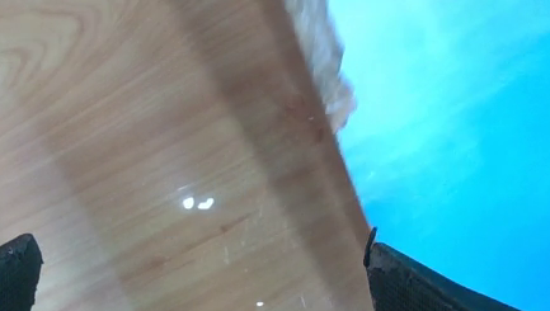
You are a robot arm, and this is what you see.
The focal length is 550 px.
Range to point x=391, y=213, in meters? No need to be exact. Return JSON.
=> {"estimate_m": 0.23}
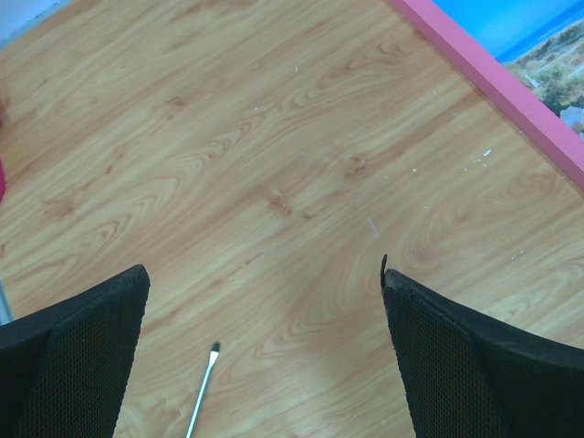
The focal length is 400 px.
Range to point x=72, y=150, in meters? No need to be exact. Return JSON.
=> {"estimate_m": 0.46}
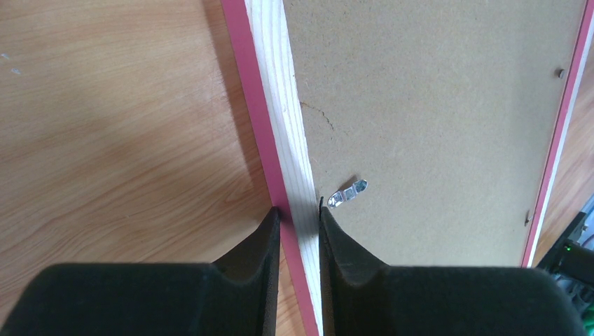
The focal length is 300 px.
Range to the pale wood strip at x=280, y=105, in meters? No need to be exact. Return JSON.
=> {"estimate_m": 0.12}
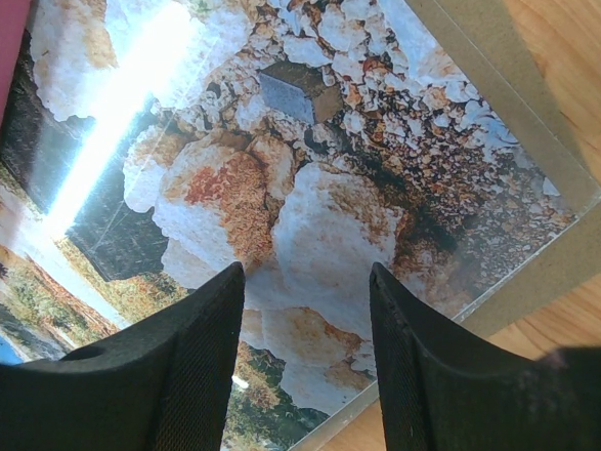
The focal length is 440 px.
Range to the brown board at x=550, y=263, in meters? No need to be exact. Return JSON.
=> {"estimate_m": 0.15}
